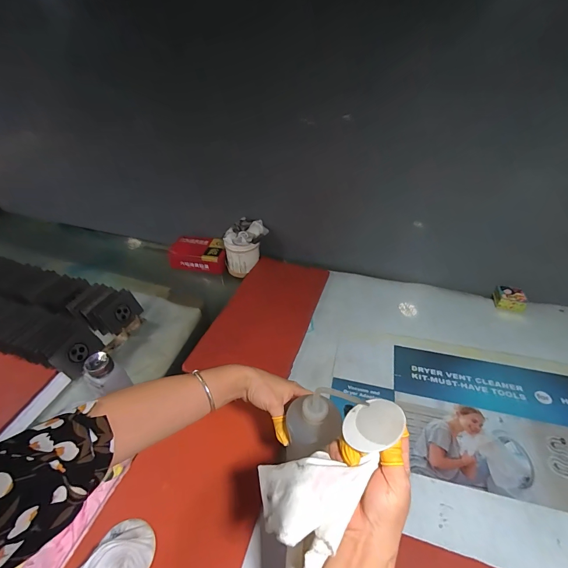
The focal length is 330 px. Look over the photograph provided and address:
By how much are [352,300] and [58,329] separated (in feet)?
2.11

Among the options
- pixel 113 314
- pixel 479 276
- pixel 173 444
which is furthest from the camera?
pixel 479 276

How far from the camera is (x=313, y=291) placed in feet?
2.71

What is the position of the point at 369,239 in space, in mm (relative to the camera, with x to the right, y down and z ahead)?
(227, -117, 901)

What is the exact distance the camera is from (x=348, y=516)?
27.2 centimetres

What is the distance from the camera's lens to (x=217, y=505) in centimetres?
45.4

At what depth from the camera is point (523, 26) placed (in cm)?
56.8

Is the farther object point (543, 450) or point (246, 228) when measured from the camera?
point (246, 228)

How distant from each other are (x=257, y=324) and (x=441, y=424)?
39.2 centimetres

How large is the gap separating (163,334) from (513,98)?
0.87 m

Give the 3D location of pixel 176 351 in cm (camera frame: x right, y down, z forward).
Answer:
(-24.5, 15.4, 73.0)

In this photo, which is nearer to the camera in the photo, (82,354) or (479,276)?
(82,354)

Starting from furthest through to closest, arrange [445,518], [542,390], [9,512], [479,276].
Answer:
[479,276], [542,390], [445,518], [9,512]

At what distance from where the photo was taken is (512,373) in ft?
2.09

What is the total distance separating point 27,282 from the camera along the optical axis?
755mm

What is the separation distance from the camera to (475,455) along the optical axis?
1.695ft

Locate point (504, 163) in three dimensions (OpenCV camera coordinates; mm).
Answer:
(466, -253, 728)

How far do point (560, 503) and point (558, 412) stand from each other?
6.43 inches

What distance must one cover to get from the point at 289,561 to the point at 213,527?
18.0 cm

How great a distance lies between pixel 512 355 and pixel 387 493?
1.788 feet

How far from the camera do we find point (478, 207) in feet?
2.56

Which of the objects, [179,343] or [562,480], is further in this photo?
[179,343]

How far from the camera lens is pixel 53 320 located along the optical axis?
0.66 meters
